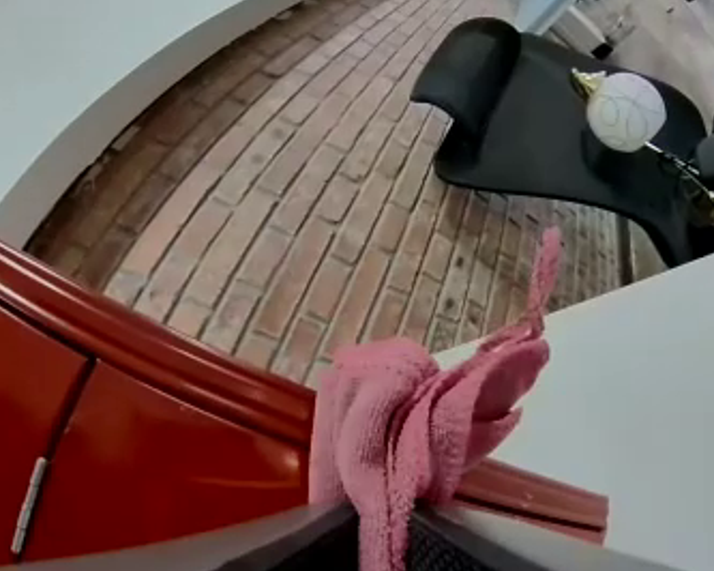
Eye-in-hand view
Give me the depth of point <391, 271>. Answer in inches.
roughly 23.9 inches
From where this photo was taken, how far away is the cloth near <406, 423> in inches?
roughly 3.8 inches
Estimate the distance that separates point <391, 271> and point <236, 129>. Answer in inches.
roughly 16.3 inches
Would you say point <504, 247> lies more than 50 inches from where the camera is? Return a boolean.
false
